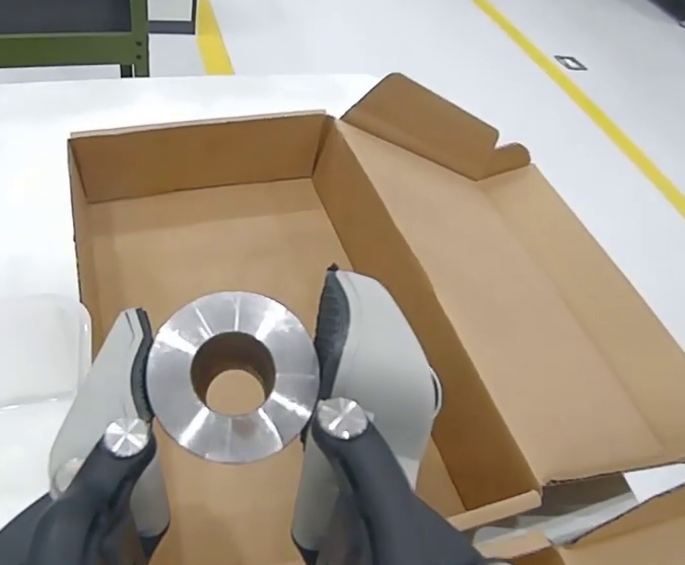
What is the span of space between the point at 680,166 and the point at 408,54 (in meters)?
1.111

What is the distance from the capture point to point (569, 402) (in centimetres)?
33.4

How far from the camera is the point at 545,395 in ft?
1.035

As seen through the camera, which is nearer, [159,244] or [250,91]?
[159,244]

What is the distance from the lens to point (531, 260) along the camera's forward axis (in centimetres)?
49.1

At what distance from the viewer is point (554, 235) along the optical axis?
50.9 centimetres

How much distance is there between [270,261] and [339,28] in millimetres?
1960

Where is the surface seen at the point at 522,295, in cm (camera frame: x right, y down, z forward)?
(13.7, 1.2, 40.7)

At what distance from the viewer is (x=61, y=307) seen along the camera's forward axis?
218 mm

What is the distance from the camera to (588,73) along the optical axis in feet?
7.723

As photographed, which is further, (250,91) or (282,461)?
(250,91)

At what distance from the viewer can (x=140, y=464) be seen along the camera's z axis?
8.0 centimetres

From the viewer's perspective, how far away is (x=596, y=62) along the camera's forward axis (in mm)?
2463

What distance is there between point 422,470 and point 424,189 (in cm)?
22.7

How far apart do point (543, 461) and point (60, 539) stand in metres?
0.258

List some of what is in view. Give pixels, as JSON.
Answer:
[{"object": "silver metal ring", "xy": [180, 405]}]

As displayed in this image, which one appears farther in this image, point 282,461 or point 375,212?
point 375,212

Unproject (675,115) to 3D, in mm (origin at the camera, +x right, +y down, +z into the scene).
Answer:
(1416, -714, 2318)
